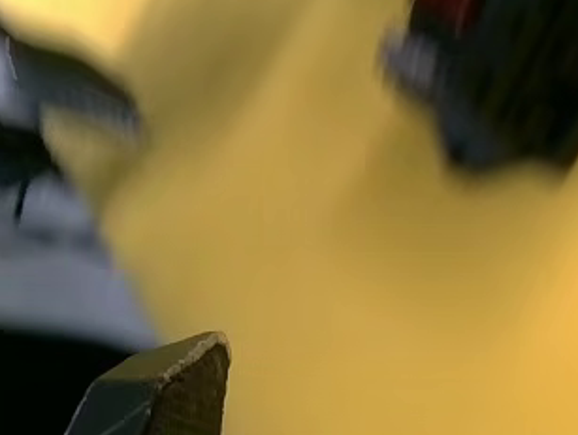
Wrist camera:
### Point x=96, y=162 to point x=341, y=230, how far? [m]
0.167

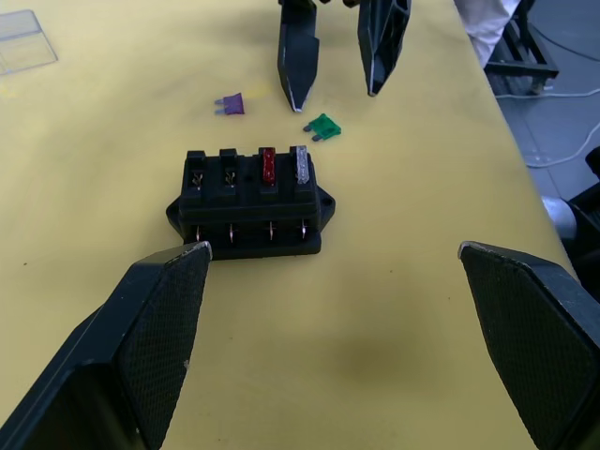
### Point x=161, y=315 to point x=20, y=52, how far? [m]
0.298

